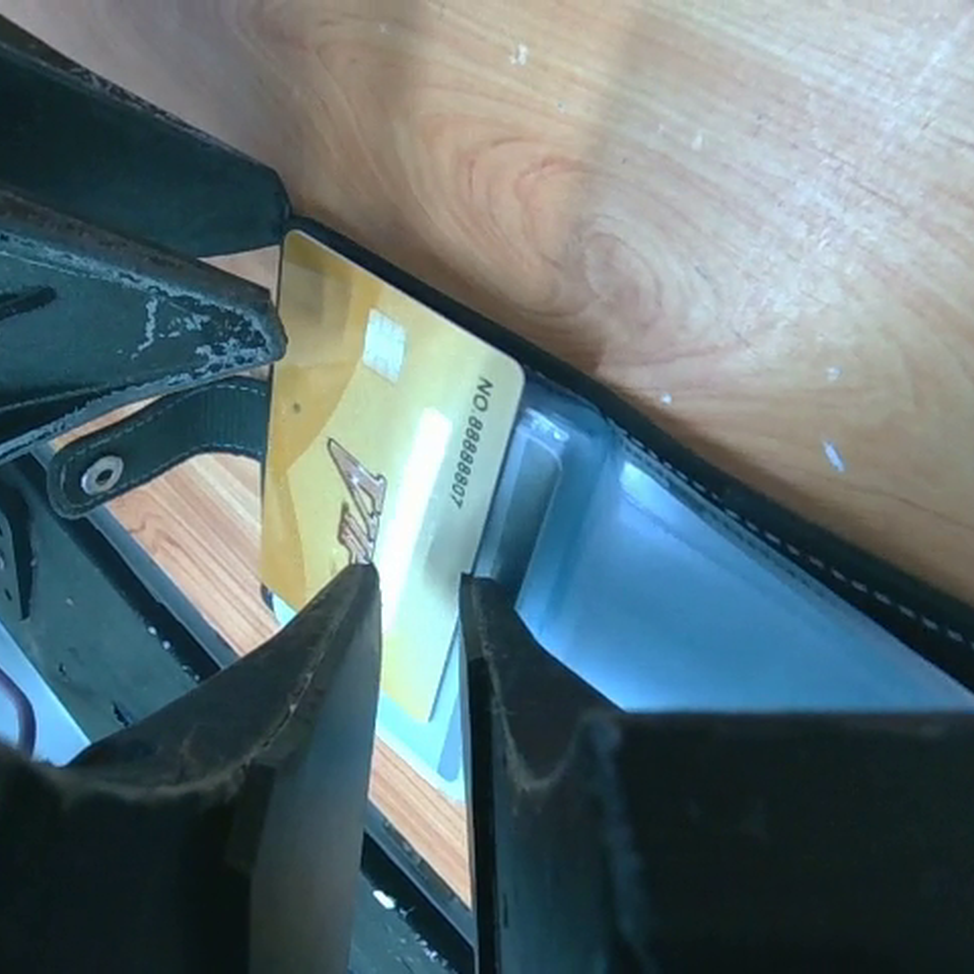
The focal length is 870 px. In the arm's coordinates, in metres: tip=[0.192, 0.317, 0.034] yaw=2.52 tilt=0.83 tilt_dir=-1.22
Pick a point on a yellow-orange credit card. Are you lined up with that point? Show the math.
Yellow-orange credit card: pixel (398, 390)
Going straight down, the gripper lands at: (495, 542)
Gap right in the picture ~ -0.014 m
Gap up in the picture ~ 0.030 m
Picture right, in the arm's axes = (cos(yaw), sin(yaw)) = (cos(2.52), sin(2.52)) = (-0.813, 0.582)
Picture up, in the arm's axes = (-sin(yaw), cos(yaw)) = (-0.582, -0.813)
Move = gap right * picture right + gap up * picture up = -0.014 * (-0.813, 0.582) + 0.030 * (-0.582, -0.813) = (-0.006, -0.033) m
New position = tip + move = (0.192, 0.317) + (-0.006, -0.033) = (0.186, 0.284) m
Length of the move = sqrt((-0.006)**2 + (-0.033)**2) = 0.034 m
Lined up (within 0.02 m)? 0.034 >= 0.02, so no
